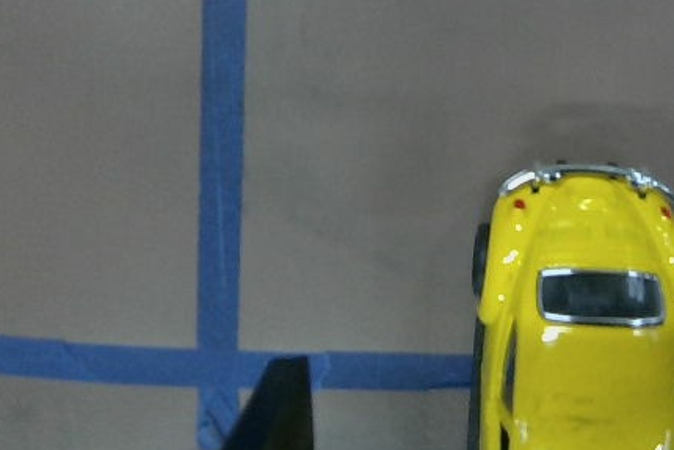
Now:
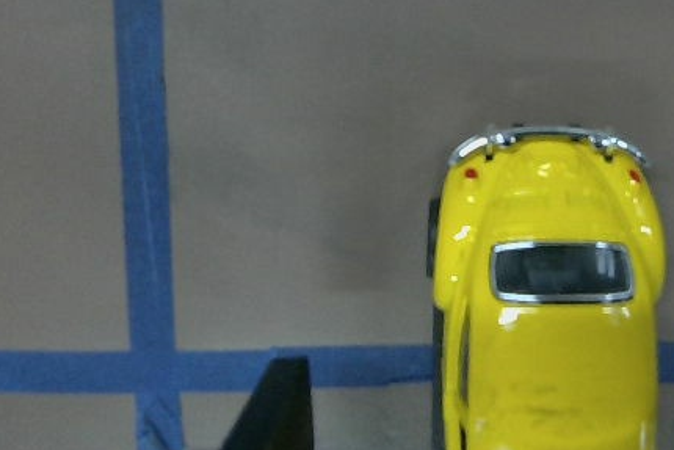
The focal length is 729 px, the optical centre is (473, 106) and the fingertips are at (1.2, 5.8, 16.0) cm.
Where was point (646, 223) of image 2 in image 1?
out of view
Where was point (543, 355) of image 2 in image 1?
[581, 370]
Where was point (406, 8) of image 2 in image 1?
[464, 51]
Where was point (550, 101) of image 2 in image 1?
[589, 138]
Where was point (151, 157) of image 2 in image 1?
[227, 175]
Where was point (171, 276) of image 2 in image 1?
[238, 283]
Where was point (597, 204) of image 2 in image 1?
[633, 237]
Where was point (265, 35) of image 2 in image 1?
[337, 70]
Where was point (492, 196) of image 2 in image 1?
[539, 226]
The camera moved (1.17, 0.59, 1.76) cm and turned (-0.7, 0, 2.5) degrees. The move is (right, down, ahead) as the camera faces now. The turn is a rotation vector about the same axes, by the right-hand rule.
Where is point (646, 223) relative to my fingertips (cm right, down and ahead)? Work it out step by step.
Same point in image 1: out of view, so can't triangulate
Depth ≈ 14.5 cm
Right of the camera = (x - centre x) * depth / focal length = (646 - 473) * 14.5 / 729 = 3.4 cm
Down from the camera = (y - centre y) * depth / focal length = (223 - 106) * 14.5 / 729 = 2.3 cm
Offset = (right, down, depth) - fingertips = (3.4, 2.3, 14.5) - (1.2, 5.8, 16.0) = (2.2, -3.5, -1.5) cm
Between the fingers? no
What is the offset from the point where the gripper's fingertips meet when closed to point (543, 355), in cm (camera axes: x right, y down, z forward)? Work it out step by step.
Same point in image 1: (581, 370)
Lens distortion: small
Without the rotation = (581, 370) rotated by (0.7, 0, -2.5) degrees = (592, 355)
Parallax in x = 592 - 543 = 49 px
Pixels from centre = 592 - 473 = 119 px
Depth = (focal length * move right - pixels from centre * move ahead) / parallax = (729 * 1.17 - 119 * 1.76) / 49 = (852.93 - 209.44) / 49 = 643.49 / 49 = 13.1 cm
Right of the camera = (x - centre x) * depth / focal length = (543 - 473) * 13.1 / 729 = 1.3 cm
Down from the camera = (y - centre y) * depth / focal length = (355 - 106) * 13.1 / 729 = 4.5 cm
Offset = (right, down, depth) - fingertips = (1.3, 4.5, 13.1) - (1.2, 5.8, 16.0) = (0.1, -1.3, -2.9) cm
Between the fingers? maybe
